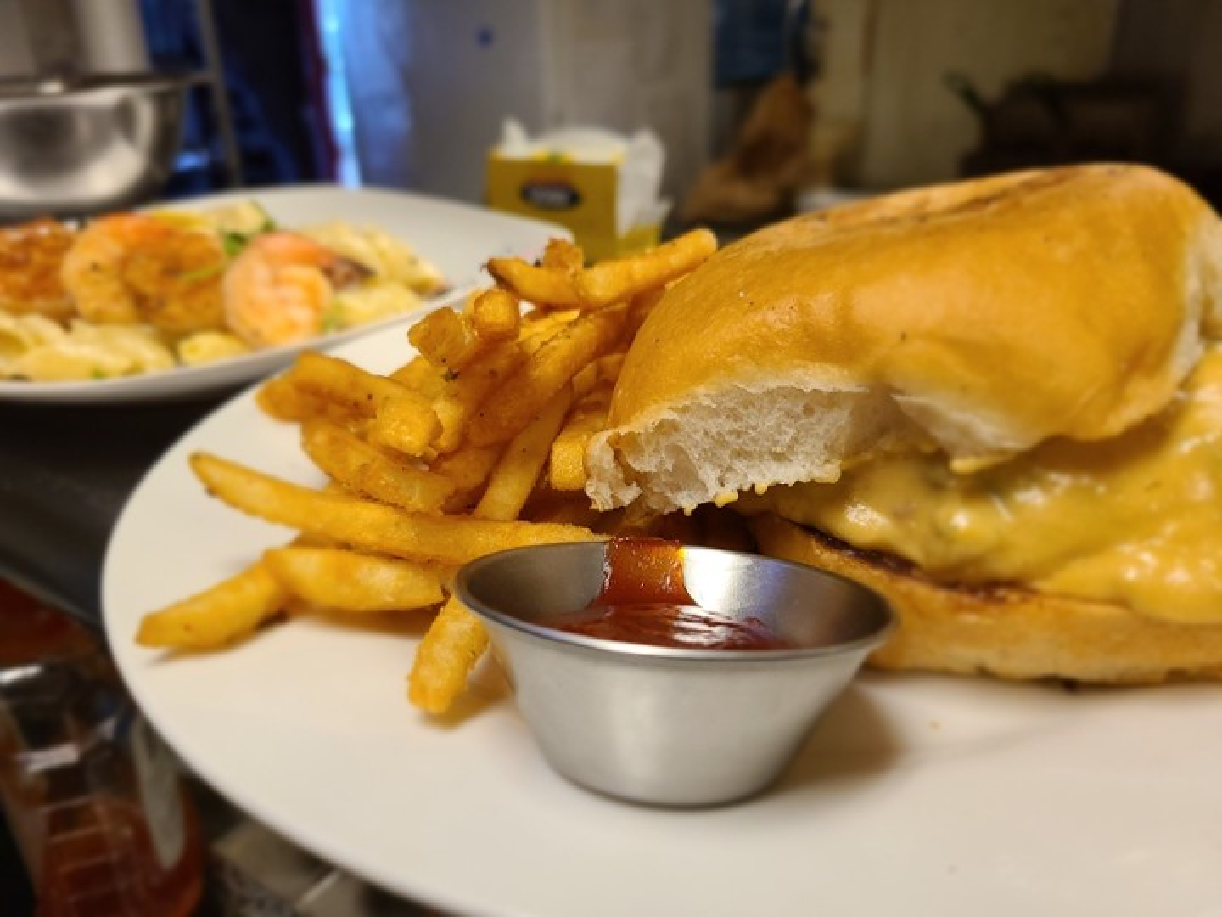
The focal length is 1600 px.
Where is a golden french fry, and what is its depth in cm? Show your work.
Position in the image: (370, 517)
Opposite edges: (197, 476), (598, 537)
Span in the image = √((598 − 197)² + (537 − 476)²) = 406 px
Actual span ≈ 7.0 cm
Depth = focal length × actual span ÷ span in the image = 1600 × 7.0 ÷ 406 = 27.6 cm
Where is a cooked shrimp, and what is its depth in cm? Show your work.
Position in the image: (146, 274)
Opposite edges: (65, 262), (219, 284)
Span in the image = √((219 − 65)² + (284 − 262)²) = 156 px
Actual span ≈ 4.4 cm
Depth = focal length × actual span ÷ span in the image = 1600 × 4.4 ÷ 156 = 45.1 cm
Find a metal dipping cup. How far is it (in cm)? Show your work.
Position in the image: (672, 688)
Opposite edges: (496, 654), (849, 678)
Span in the image = √((849 − 496)² + (678 − 654)²) = 354 px
Actual span ≈ 5.2 cm
Depth = focal length × actual span ÷ span in the image = 1600 × 5.2 ÷ 354 = 23.5 cm
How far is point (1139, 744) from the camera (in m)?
0.243
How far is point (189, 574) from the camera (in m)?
0.294
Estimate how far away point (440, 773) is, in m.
0.244
